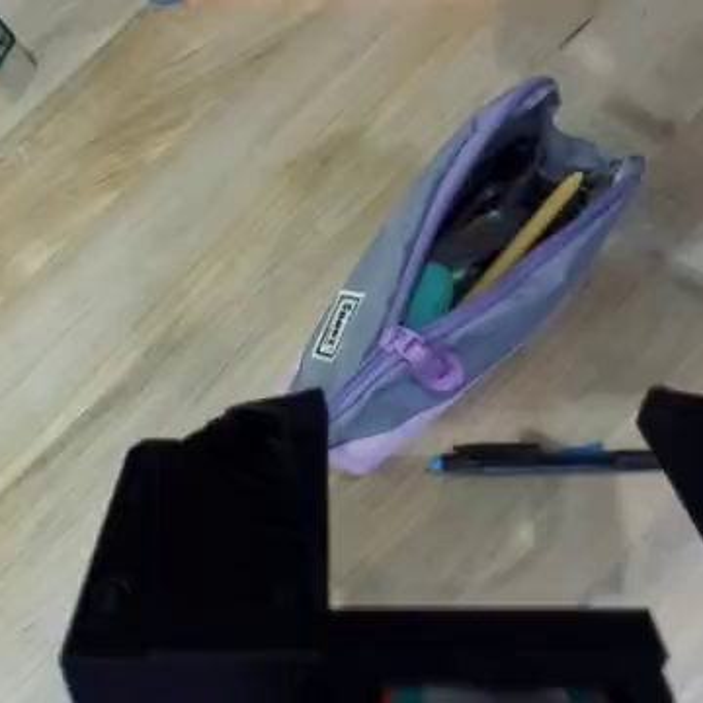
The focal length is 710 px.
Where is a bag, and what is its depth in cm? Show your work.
Position in the image: (403, 348)
Edges: (386, 225), (524, 340)
Size in pixels = √((524 − 386)² + (340 − 225)²) = 180 px
Real size ≈ 8.7 cm
Depth = focal length × real size ÷ size in pixels = 710 × 8.7 ÷ 180 = 34.3 cm
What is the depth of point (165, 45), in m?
0.479
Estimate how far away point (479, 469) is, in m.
0.393
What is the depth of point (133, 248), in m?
0.450
